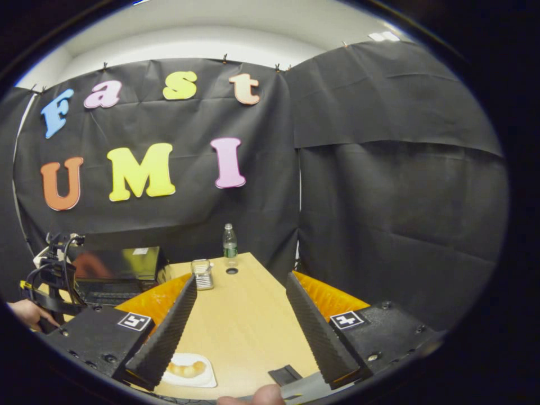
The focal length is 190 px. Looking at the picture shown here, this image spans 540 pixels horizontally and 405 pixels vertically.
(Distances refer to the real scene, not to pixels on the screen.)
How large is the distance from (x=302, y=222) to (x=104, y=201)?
3.919 feet

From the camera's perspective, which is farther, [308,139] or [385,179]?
[308,139]

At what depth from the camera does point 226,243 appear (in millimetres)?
756

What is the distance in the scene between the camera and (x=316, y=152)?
1024 mm

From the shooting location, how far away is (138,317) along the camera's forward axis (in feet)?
0.178

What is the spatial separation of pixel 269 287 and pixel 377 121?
933 mm

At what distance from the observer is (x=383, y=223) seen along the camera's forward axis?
2.246 feet

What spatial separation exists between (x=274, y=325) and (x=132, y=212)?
850mm

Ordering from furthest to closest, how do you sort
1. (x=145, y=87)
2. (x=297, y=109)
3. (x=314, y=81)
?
(x=297, y=109)
(x=314, y=81)
(x=145, y=87)

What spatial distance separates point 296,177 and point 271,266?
693 millimetres

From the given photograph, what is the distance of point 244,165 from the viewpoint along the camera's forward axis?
3.315 feet

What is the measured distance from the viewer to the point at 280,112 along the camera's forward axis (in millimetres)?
1100

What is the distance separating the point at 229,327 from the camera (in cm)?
38.3

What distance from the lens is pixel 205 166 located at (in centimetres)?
89.9

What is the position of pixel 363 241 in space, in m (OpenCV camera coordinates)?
(0.462, 0.207, 0.779)

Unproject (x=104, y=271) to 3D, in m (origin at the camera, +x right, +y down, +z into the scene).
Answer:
(-0.458, 0.227, 0.311)

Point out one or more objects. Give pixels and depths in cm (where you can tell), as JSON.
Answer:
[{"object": "oven", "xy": [120, 270], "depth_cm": 34.3}, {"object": "small glass jar", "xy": [202, 274]}, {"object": "white plate", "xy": [203, 380]}, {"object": "wooden table", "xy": [243, 326], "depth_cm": 39.1}]

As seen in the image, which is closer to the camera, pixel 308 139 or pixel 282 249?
pixel 308 139
